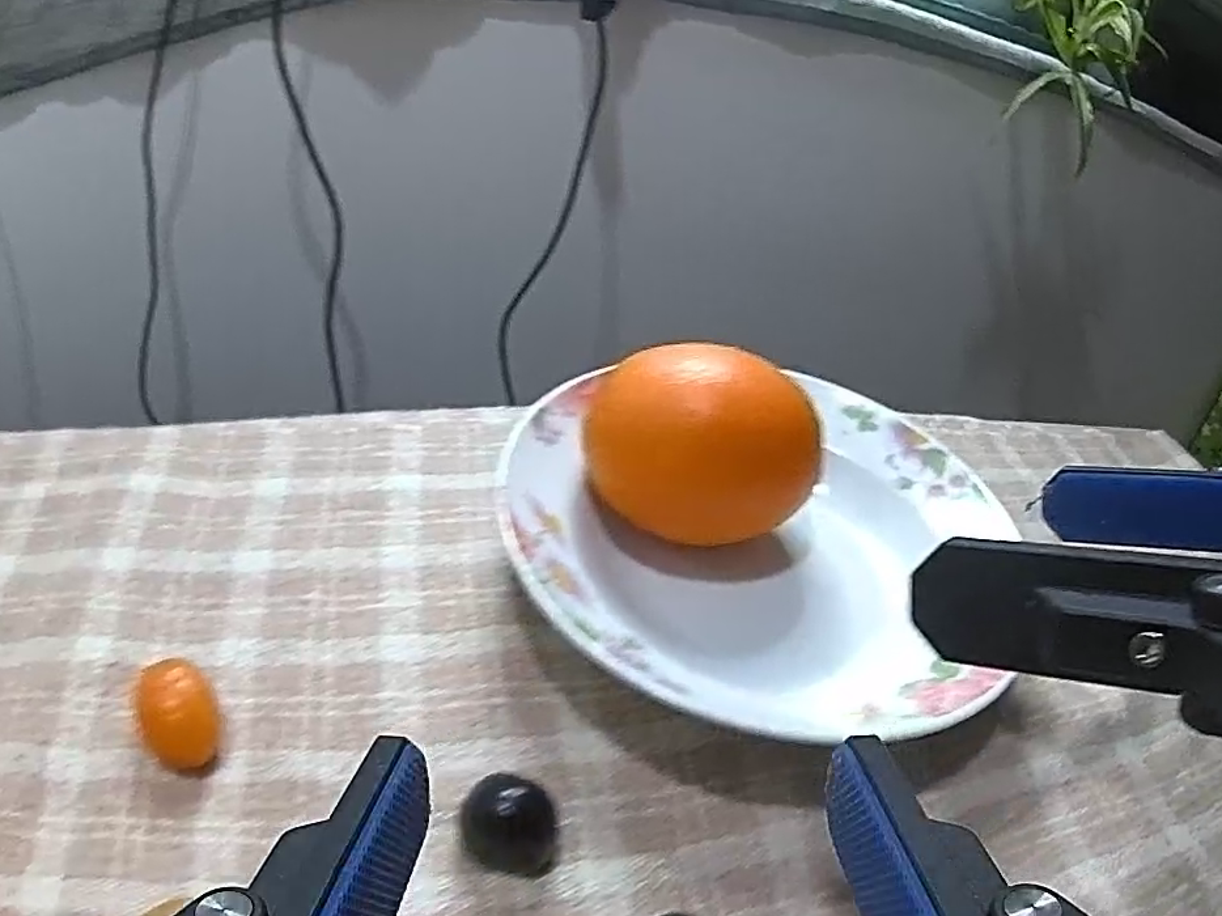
Input: Would it be wrong to call the orange seen at (705, 449) the larger one compared with the dark round berry seen at (509, 815)?
Output: no
Input: With a close-up lens at one fixed working distance, which of the dark round berry seen at (509, 815) or the orange seen at (705, 449) would take less scanning to image completely?
Output: the dark round berry
Input: To drag a cursor across this photo from the orange seen at (705, 449) to the dark round berry seen at (509, 815), which way would you move the mouse, left or right?
Output: left
Input: Which of the orange seen at (705, 449) or the dark round berry seen at (509, 815) would a right-to-left scan of the image pass over second?
Output: the dark round berry
